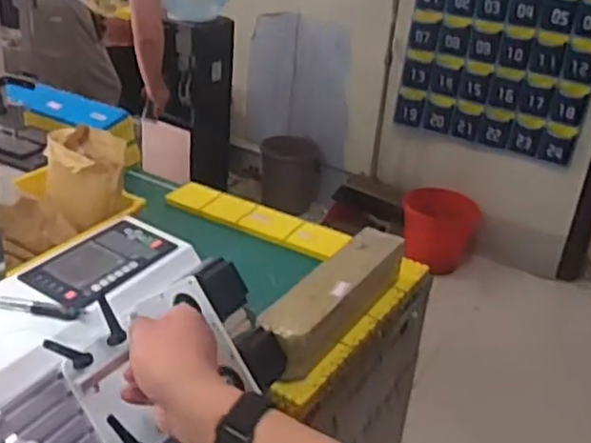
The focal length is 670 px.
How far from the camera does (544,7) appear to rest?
2.002m

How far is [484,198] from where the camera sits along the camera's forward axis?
7.964 ft

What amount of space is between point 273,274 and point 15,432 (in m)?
0.521

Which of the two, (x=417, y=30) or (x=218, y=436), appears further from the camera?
(x=417, y=30)

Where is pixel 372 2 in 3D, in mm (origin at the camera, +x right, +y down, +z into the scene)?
(261, -748, 2253)

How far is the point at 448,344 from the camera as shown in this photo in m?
2.364

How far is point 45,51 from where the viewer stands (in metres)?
1.701

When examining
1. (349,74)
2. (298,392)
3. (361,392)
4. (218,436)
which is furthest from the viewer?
(349,74)

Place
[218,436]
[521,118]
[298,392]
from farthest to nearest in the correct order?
1. [521,118]
2. [298,392]
3. [218,436]

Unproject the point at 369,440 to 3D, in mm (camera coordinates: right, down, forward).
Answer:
(98, 292, 916)

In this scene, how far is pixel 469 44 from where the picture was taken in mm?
2162

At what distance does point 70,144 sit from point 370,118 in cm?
159.5

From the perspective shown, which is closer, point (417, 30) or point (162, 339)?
point (162, 339)

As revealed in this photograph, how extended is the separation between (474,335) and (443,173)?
22.97 inches

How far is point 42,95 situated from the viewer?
1273mm

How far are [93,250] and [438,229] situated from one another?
1617 millimetres

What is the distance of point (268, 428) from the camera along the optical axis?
18.70 inches

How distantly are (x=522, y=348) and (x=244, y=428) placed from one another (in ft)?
6.318

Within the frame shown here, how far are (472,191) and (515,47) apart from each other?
56.8cm

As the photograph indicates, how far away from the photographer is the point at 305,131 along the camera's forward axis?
2.624 meters

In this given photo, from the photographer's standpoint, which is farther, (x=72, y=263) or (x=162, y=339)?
(x=72, y=263)

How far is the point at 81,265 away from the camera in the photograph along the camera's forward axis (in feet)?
2.503

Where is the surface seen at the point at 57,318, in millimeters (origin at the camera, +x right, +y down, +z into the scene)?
(-244, 99, 687)
